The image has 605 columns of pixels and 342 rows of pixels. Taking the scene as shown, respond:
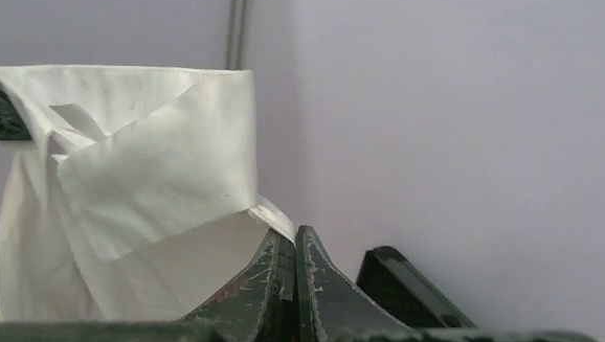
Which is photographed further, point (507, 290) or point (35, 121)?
point (507, 290)

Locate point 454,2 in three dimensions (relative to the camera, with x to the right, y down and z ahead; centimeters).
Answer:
(18.8, -20.8, 55.5)

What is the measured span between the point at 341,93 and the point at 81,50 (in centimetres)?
42.7

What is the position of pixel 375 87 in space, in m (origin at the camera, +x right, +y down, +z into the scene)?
(0.109, -0.125, 0.676)

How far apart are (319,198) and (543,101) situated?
16.62 inches

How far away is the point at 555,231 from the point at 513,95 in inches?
6.41

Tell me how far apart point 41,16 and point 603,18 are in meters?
0.727

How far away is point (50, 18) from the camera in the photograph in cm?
67.9

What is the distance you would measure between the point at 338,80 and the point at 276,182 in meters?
0.272

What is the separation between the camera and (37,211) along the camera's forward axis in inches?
9.36

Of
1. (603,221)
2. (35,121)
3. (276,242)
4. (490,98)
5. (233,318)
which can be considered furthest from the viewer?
(490,98)

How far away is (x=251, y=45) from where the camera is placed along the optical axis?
2.932 feet

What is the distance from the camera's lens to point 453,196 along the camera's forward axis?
1.987ft

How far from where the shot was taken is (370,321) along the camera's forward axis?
0.075 meters

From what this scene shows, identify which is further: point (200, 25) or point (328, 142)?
point (200, 25)

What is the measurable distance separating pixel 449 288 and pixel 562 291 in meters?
0.154

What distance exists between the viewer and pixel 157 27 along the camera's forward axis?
2.589ft

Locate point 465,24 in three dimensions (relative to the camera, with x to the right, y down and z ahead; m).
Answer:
(0.199, -0.179, 0.548)

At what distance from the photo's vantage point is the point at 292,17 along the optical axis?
78.8 cm

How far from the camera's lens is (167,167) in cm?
16.2

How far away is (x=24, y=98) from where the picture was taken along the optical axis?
0.231 metres

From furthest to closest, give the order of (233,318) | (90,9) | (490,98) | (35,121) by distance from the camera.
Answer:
(90,9) > (490,98) > (35,121) > (233,318)
